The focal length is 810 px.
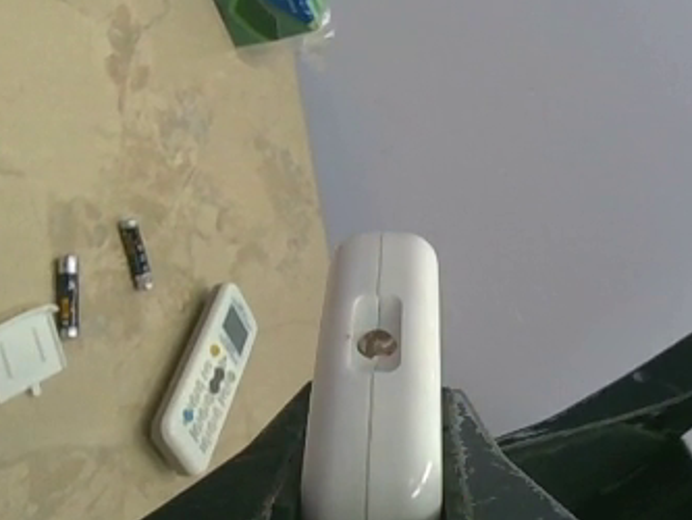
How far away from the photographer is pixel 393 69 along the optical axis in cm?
80.2

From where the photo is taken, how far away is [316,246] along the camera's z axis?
2.547 feet

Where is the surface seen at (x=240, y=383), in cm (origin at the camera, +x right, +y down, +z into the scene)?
(-6.9, 8.2, 54.7)

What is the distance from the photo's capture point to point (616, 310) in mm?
754

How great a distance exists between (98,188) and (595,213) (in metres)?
0.467

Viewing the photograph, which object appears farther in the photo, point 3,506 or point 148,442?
point 148,442

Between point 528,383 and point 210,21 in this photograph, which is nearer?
point 210,21

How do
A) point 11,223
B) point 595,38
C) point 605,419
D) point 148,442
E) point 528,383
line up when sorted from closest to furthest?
point 605,419
point 11,223
point 148,442
point 595,38
point 528,383

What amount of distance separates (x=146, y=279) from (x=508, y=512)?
0.430 m

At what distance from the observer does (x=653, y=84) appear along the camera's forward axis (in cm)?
72.3

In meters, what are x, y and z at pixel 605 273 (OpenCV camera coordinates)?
(0.249, 0.013, 0.754)

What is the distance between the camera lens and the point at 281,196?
0.717 meters

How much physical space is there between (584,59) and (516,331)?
26.9 centimetres

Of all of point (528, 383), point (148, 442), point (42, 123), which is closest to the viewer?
point (42, 123)

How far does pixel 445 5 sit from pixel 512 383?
376mm

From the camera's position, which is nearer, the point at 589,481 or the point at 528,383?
the point at 589,481

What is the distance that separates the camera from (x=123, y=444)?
1.515ft

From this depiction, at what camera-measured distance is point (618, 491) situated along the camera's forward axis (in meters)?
0.245

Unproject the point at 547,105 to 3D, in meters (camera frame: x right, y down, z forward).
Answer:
(0.192, -0.147, 0.757)

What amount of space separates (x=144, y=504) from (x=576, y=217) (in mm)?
475

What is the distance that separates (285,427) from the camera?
11.9 centimetres

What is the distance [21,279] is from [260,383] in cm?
25.3

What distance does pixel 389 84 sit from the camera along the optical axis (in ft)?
2.640
